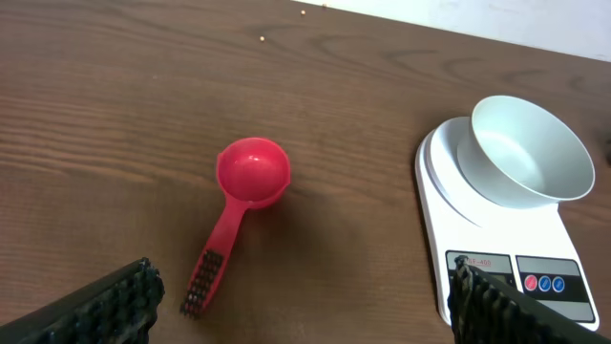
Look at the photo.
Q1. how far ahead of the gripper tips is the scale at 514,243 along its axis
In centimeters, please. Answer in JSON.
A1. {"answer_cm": 16.5}

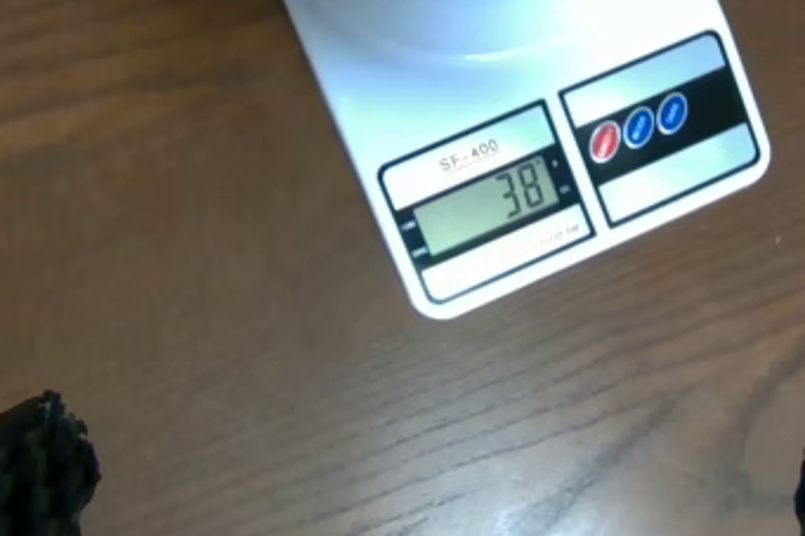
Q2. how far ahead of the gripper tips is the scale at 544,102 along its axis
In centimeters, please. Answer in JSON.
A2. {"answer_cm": 19.9}

